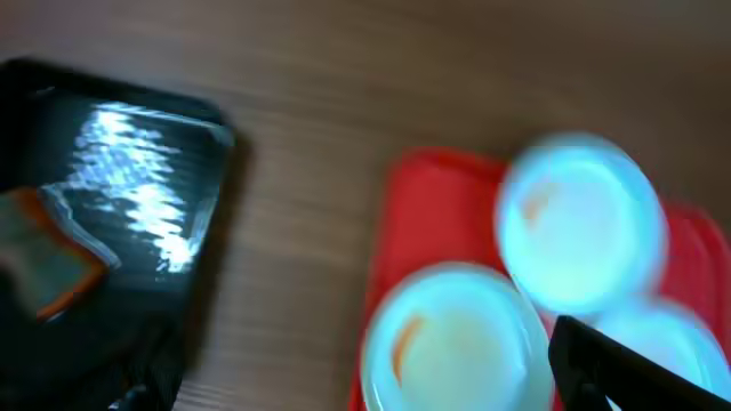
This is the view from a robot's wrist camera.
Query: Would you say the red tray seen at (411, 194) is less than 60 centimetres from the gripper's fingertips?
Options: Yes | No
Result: Yes
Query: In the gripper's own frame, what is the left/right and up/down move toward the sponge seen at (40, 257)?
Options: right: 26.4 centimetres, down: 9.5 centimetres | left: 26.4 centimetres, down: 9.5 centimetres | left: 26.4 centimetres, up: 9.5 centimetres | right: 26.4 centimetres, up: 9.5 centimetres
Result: left: 26.4 centimetres, down: 9.5 centimetres
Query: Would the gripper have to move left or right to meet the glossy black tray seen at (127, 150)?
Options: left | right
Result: left
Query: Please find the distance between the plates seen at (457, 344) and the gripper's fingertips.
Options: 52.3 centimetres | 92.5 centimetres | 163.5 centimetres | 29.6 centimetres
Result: 29.6 centimetres
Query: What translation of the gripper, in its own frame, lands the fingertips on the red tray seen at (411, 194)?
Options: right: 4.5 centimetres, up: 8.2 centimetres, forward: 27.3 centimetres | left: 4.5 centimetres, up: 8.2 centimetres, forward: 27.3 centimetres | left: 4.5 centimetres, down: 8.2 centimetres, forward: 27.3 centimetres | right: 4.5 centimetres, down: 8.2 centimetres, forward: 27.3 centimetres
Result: right: 4.5 centimetres, down: 8.2 centimetres, forward: 27.3 centimetres
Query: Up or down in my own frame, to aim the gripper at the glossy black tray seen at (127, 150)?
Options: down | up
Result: down
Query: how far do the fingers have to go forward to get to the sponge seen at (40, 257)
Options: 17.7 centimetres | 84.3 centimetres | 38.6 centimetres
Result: 17.7 centimetres
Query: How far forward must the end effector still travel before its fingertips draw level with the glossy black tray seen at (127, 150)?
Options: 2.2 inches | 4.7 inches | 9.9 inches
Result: 9.9 inches
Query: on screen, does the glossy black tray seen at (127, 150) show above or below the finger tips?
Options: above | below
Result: above
